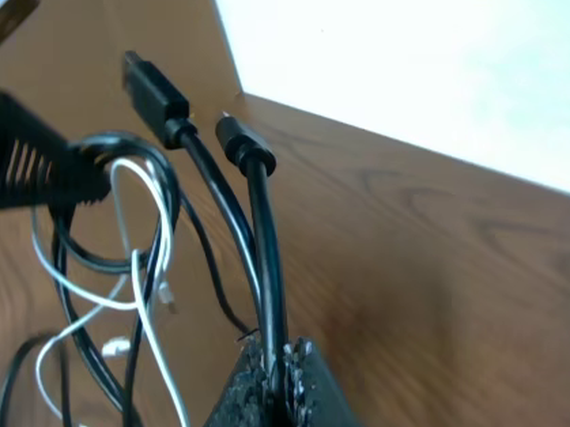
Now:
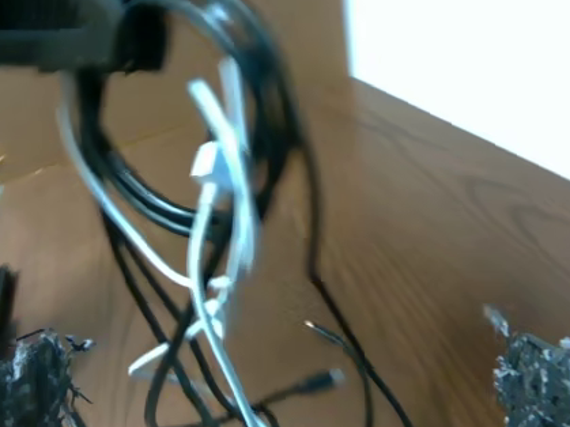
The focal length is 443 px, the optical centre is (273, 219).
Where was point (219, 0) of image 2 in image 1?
moved
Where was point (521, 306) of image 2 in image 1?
[425, 282]
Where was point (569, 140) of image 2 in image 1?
[439, 121]
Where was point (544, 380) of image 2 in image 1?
on the gripper
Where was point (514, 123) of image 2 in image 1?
[392, 113]
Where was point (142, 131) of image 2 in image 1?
hidden
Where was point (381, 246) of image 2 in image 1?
[293, 254]
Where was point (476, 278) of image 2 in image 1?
[382, 265]
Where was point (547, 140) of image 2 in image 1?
[422, 124]
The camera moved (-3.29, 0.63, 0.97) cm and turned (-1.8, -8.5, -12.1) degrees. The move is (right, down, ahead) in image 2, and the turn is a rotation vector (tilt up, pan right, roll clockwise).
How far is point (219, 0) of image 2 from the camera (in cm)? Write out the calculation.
In image 1: it moved, so can't triangulate
Depth ≈ 11.3 cm
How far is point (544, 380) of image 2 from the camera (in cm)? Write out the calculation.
In image 1: it moves with the camera, so can't triangulate
Depth ≈ 7.8 cm
